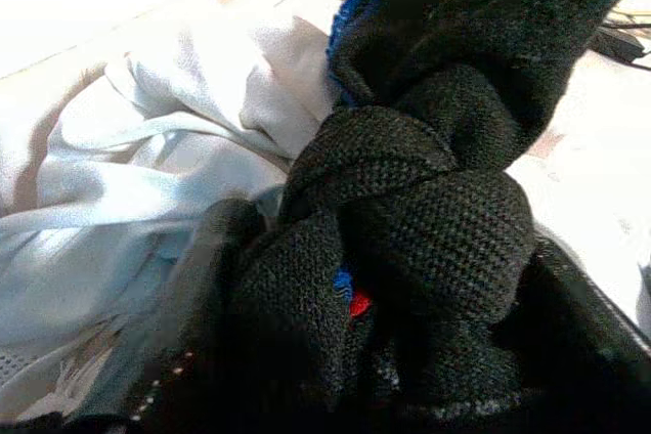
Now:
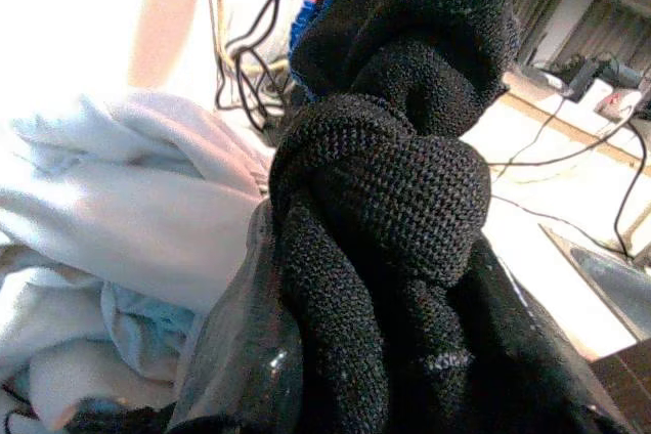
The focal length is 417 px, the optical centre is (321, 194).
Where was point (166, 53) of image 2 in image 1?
out of view
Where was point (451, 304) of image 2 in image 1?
on the gripper
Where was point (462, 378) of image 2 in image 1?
on the gripper
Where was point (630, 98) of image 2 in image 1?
out of view
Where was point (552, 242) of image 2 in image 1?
out of view
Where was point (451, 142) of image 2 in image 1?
on the gripper
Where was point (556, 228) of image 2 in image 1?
out of view
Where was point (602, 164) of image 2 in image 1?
out of view
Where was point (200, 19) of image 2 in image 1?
out of view
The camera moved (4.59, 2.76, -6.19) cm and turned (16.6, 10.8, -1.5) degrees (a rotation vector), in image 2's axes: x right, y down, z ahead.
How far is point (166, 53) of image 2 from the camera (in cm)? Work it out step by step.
In image 1: out of view, so can't triangulate
Depth ≈ 38.3 cm
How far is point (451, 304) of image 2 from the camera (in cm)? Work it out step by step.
In image 1: it moves with the camera, so can't triangulate
Depth ≈ 6.5 cm
